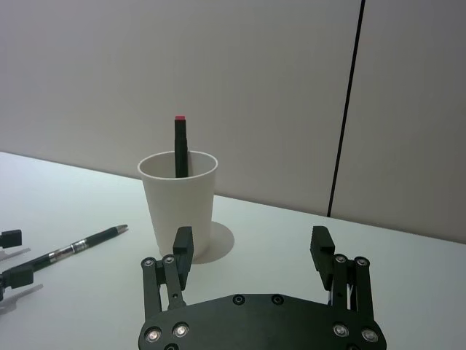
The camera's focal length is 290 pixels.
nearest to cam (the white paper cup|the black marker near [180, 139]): The white paper cup.
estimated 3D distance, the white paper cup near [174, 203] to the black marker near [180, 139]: 8.6 cm.
